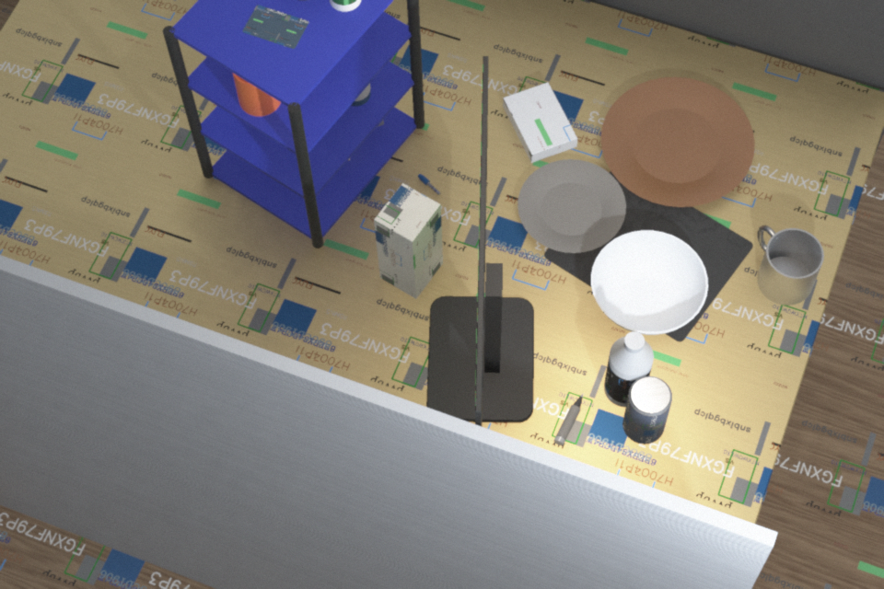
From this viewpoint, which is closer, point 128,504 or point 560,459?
point 560,459

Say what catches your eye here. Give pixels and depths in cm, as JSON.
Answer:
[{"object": "bowl", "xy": [649, 282], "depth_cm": 268.7}, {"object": "monitor", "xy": [460, 336], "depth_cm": 264.3}]

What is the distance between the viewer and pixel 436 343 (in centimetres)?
263.8

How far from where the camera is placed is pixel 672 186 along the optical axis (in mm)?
2766

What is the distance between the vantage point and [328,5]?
96.62 inches

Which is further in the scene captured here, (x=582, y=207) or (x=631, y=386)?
(x=582, y=207)

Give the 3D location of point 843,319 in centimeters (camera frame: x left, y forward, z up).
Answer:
(-90.6, 369.3, -5.7)

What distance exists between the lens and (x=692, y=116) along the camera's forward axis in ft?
9.293

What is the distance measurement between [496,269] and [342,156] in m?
0.397

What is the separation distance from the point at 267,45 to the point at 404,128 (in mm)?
457

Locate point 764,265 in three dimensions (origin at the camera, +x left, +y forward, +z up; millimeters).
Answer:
(-519, 2626, 47)

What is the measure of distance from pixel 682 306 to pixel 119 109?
1039 millimetres

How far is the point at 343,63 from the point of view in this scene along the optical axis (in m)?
2.567

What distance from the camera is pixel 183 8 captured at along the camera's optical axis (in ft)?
9.722

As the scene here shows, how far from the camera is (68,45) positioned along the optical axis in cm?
293.1

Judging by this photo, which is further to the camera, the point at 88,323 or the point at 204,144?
the point at 204,144

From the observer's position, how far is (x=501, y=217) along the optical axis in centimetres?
275.4

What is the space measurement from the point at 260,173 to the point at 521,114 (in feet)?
1.510
